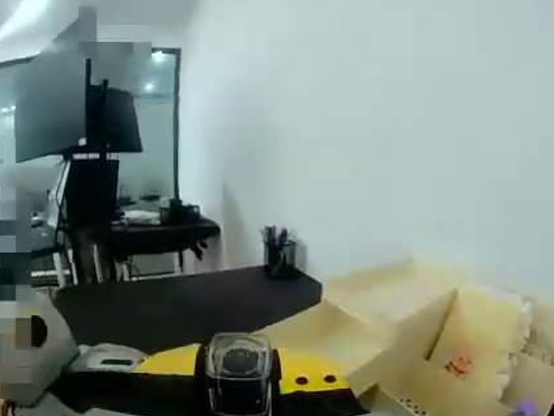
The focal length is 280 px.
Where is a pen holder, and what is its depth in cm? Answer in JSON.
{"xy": [278, 257], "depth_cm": 76.5}
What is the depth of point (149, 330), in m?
0.479
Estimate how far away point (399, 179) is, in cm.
46.0
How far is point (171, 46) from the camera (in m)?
2.364
